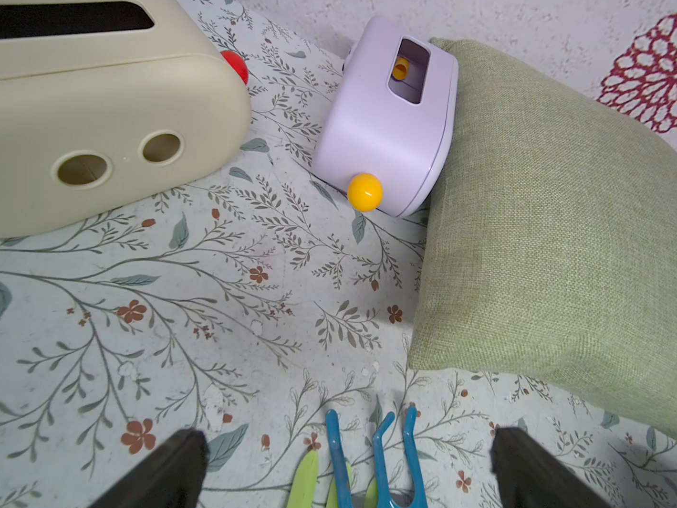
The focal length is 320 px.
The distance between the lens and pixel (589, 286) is 19.5 cm.
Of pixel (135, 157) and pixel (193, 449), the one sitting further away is pixel (135, 157).
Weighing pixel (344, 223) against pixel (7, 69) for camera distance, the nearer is pixel (7, 69).
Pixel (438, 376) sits 27.0 cm from the camera.
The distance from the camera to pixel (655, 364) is 19.2 cm.
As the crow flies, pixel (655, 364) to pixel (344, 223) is 25.4 cm.
